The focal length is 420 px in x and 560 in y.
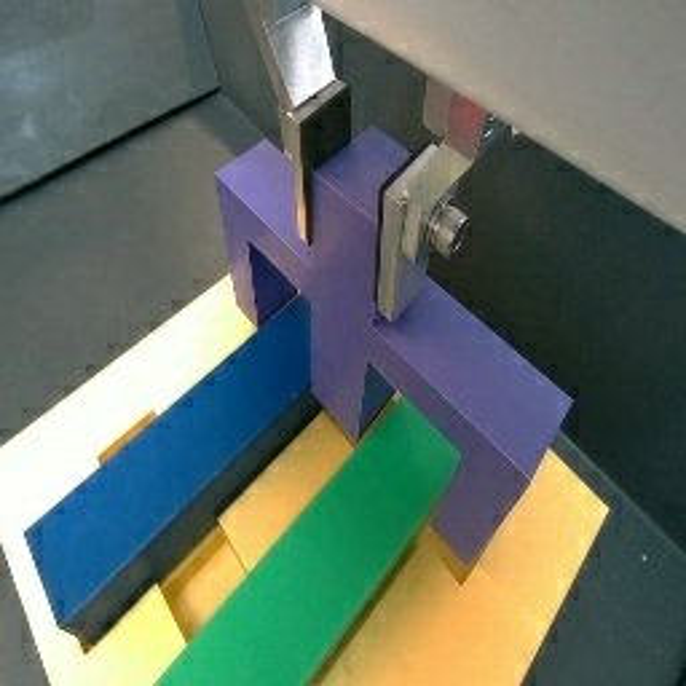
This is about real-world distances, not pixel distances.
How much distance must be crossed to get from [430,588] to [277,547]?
2.92 inches

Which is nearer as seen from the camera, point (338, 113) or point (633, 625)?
point (338, 113)

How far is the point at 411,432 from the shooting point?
198mm

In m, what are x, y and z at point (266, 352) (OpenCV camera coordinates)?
(-0.035, 0.004, 0.215)

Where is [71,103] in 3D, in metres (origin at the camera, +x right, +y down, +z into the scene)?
(-0.254, -0.173, 0.398)

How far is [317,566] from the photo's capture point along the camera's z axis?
16.8 centimetres

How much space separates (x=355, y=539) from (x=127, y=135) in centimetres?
40.6

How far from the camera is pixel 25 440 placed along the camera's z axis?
21.5cm

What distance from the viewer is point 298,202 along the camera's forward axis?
145mm

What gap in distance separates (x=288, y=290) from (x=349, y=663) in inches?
5.65

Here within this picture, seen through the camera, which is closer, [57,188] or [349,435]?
[349,435]

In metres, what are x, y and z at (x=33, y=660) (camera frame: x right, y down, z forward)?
(-0.159, 0.125, 0.218)

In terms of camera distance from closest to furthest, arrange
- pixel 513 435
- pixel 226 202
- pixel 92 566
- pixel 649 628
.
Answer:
pixel 513 435
pixel 92 566
pixel 226 202
pixel 649 628

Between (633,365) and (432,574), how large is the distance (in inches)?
6.38

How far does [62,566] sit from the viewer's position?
16.3cm

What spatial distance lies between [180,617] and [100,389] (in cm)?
10.2

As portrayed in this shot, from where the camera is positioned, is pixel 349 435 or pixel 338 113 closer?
pixel 338 113

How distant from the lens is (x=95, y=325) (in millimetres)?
318

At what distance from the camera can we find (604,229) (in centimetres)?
24.0

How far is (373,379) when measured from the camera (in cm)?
17.6

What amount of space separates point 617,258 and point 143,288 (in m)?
0.333

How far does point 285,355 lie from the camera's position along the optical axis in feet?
0.704

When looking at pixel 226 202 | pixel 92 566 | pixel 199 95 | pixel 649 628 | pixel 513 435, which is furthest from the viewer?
pixel 199 95
